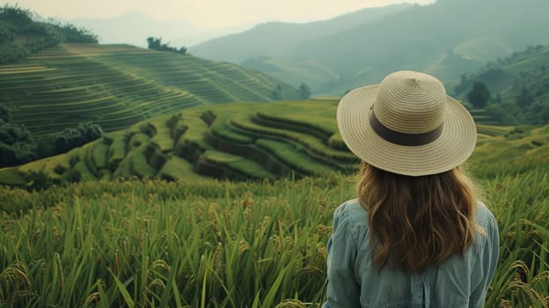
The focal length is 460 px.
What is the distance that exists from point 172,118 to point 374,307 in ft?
123

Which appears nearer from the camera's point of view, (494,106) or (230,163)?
(230,163)

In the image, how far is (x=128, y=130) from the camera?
37906mm

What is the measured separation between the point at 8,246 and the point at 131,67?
6033cm

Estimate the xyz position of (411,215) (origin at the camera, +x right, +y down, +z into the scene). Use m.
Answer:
(0.34, 0.15, 1.13)

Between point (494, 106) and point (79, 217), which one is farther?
point (494, 106)

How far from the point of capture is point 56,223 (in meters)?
2.81

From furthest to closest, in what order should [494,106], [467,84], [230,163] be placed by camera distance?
1. [467,84]
2. [494,106]
3. [230,163]

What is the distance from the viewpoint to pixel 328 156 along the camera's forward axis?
68.5 ft

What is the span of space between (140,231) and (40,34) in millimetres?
54616

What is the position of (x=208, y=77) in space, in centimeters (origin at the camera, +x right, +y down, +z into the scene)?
(-959, -1113, 6706)

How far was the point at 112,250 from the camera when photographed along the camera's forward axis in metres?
1.98

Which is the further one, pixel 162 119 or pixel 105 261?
pixel 162 119

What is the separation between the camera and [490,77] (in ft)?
184

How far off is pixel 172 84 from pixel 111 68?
925cm

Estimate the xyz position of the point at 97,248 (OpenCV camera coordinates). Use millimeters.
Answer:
(-826, 441, 2137)

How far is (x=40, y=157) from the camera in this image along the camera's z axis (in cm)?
3562

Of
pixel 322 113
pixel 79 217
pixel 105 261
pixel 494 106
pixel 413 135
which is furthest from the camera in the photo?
pixel 494 106

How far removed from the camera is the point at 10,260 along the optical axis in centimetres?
200

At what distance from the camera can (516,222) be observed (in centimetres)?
227

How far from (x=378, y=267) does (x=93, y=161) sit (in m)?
34.5

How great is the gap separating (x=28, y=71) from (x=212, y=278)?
48.5 metres

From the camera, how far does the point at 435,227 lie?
1131mm
